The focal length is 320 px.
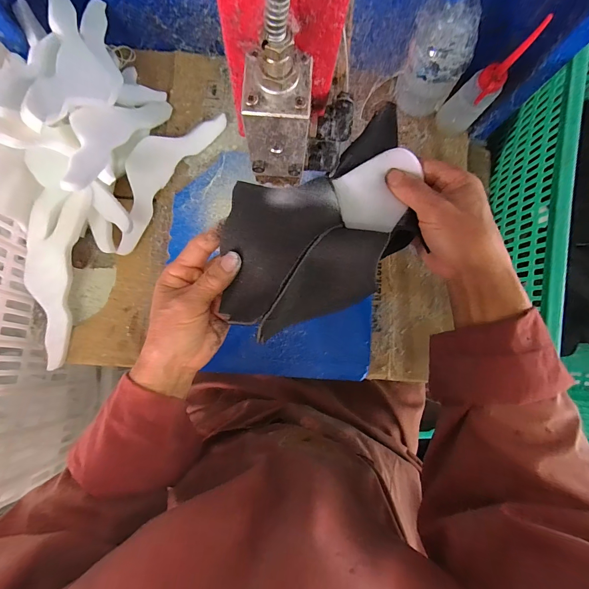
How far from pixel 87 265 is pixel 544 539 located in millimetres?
566

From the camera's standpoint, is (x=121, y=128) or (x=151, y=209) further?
(x=151, y=209)

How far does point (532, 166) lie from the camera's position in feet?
1.461

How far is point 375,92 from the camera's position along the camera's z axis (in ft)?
1.623

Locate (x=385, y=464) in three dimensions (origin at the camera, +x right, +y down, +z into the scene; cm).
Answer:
(12.4, 23.1, 43.4)

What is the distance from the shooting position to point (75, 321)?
1.457 feet

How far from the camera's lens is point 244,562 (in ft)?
0.724

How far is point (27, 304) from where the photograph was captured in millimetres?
460

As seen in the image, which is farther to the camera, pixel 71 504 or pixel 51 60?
pixel 51 60

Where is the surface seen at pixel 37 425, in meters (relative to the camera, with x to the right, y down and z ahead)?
(-0.401, 0.204, 0.495)

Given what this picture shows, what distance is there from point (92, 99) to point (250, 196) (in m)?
0.253

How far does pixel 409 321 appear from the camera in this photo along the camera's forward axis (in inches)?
18.69

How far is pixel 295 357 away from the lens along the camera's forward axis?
0.454 meters

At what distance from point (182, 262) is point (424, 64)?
0.413m

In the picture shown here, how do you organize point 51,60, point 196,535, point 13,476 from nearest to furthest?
1. point 196,535
2. point 51,60
3. point 13,476

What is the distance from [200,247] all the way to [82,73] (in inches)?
10.92

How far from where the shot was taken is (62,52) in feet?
1.168

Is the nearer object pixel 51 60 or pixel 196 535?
pixel 196 535

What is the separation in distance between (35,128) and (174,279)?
0.611ft

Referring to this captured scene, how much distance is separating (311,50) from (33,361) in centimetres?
55.0

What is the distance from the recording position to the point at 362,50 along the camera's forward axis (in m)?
0.473

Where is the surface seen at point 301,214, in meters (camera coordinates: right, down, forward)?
(0.006, -0.072, 0.284)

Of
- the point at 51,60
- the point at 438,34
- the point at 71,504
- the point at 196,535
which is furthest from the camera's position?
the point at 438,34
